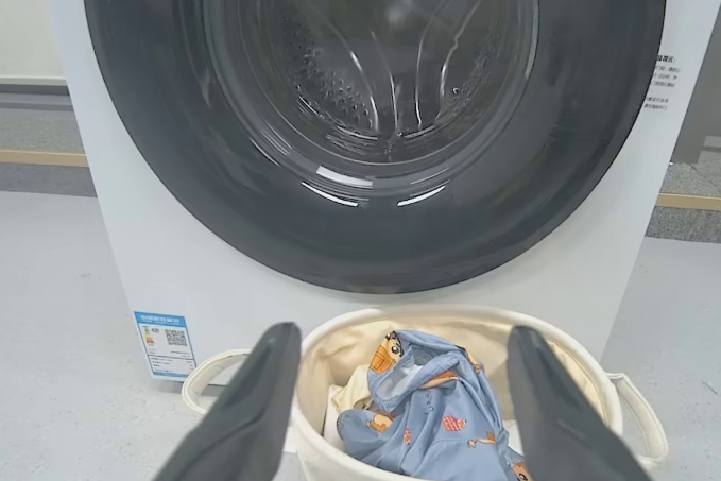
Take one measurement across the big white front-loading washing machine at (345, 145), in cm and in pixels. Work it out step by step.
Real span ≈ 59.8 cm
Opposite edges: (85, 145), (673, 145)
Apparent span = 673 − 85 = 588 px
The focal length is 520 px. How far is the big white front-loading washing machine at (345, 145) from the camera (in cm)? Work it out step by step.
Distance from the camera = focal length × real span / apparent span = 520 × 59.8 / 588 = 52.9 cm
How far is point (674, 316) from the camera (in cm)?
98.5
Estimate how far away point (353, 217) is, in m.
0.55
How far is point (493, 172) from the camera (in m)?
0.51
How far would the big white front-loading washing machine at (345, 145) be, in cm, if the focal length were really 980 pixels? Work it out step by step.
Distance from the camera = focal length × real span / apparent span = 980 × 59.8 / 588 = 99.7 cm
